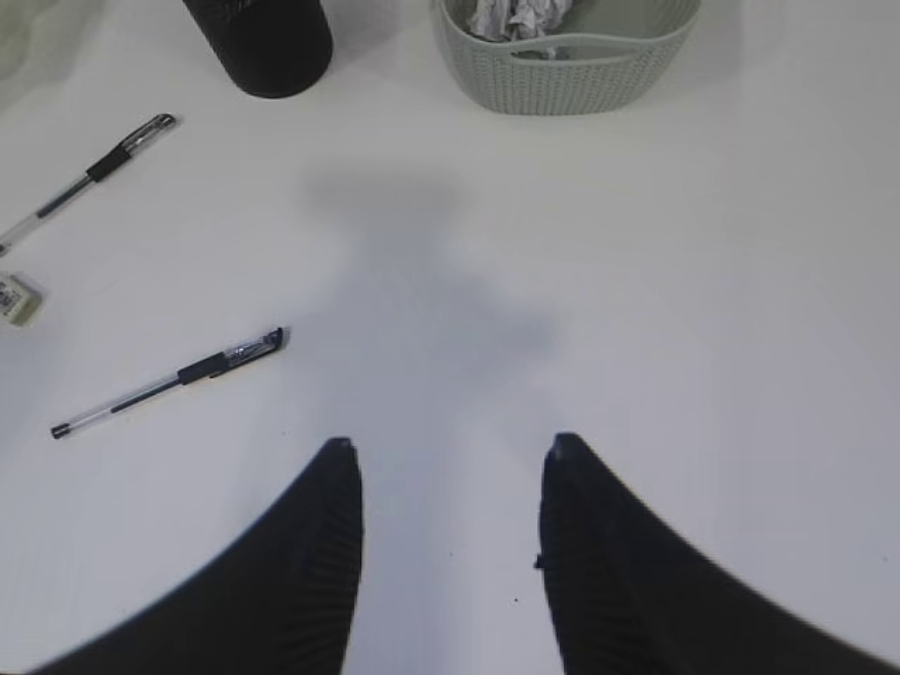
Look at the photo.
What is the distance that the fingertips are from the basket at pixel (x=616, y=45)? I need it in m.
The basket at pixel (x=616, y=45) is located 0.323 m from the end effector's fingertips.
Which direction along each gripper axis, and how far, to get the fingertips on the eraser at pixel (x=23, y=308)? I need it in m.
The hand-frame displacement from the fingertips to the eraser at pixel (x=23, y=308) is 0.265 m left, 0.110 m down and 0.314 m forward.
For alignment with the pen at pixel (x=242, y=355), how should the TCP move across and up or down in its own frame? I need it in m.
The sideways and vertical offset from the gripper's axis to the pen at pixel (x=242, y=355) is 0.121 m left and 0.130 m down.
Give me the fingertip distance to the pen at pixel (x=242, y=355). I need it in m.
Measured from the fingertips, the pen at pixel (x=242, y=355) is 0.334 m away.
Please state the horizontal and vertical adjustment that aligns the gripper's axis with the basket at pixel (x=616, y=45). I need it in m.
The sideways and vertical offset from the gripper's axis to the basket at pixel (x=616, y=45) is 0.100 m right and 0.048 m up.
